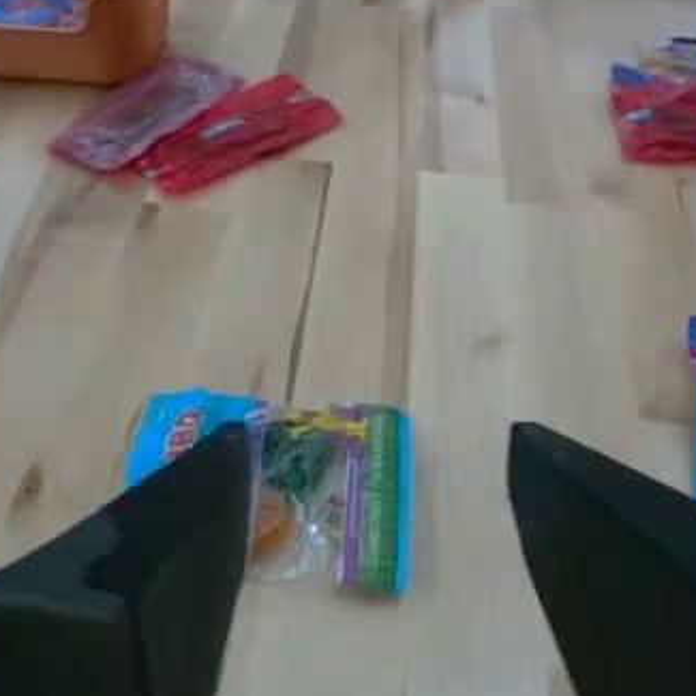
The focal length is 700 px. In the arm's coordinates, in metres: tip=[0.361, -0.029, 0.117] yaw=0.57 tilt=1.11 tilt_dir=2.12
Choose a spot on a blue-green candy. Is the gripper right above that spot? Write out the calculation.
Blue-green candy: at (292, 485)
Going straight down, the gripper lands at: (339, 689)
Error right in the picture ~ -0.015 m
Error up in the picture ~ 0.062 m
Picture right, in the arm's axes = (cos(yaw), sin(yaw)) = (cos(0.57), sin(0.57)) = (0.842, 0.540)
Picture up, in the arm's axes = (-sin(yaw), cos(yaw)) = (-0.540, 0.842)
Move = error right * picture right + error up * picture up = -0.015 * (0.842, 0.540) + 0.062 * (-0.540, 0.842) = (-0.046, 0.044) m
New position = tip + move = (0.361, -0.029) + (-0.046, 0.044) = (0.315, 0.015) m
Length of the move = sqrt((-0.046)**2 + 0.044**2) = 0.064 m
Lined up (within 0.02 m)? 0.064 >= 0.02, so no
